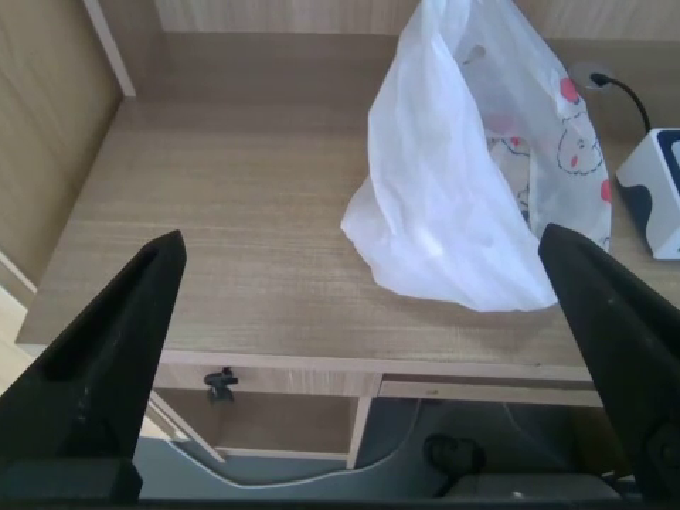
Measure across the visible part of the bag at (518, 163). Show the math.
Real size ≈ 21.6 cm
Edges: (369, 126), (608, 186)
Size in the image = √((608 − 369)² + (186 − 126)²) = 246 px
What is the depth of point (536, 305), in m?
0.345
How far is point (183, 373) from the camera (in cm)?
43.6
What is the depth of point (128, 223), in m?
0.453
